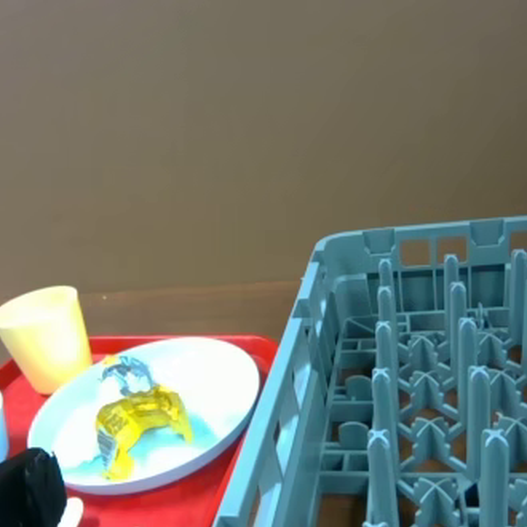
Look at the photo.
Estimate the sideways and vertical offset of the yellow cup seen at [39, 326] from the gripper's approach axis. Left 9.0 inches and down 5.7 inches.
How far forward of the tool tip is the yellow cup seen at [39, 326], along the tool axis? 12.4 inches.
